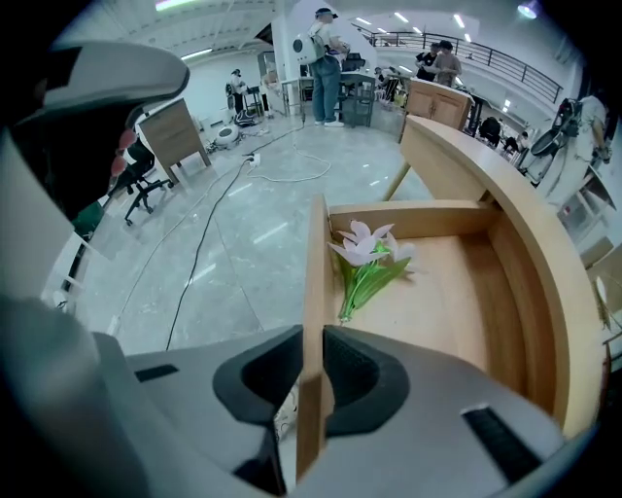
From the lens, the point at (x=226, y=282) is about fifty-four centimetres away.
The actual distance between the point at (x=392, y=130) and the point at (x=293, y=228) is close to two hundred fourteen centimetres.
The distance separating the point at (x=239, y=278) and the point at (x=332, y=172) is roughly eighty-six centimetres.
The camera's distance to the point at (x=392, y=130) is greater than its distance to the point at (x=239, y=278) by one hundred centimetres.
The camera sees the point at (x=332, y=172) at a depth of ninety-two centimetres.
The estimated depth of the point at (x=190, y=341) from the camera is forty-one centimetres.
